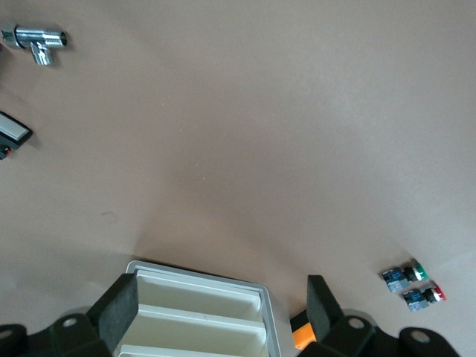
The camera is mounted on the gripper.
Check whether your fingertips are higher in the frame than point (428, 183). No.
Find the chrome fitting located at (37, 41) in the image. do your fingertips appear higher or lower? Lower.
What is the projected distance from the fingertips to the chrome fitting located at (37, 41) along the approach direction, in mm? 167 millimeters.
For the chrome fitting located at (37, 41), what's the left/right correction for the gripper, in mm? 212 millimeters to the left.
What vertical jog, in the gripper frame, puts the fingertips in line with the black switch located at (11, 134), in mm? 104 millimeters up.
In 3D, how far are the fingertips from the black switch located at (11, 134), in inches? 14 inches.
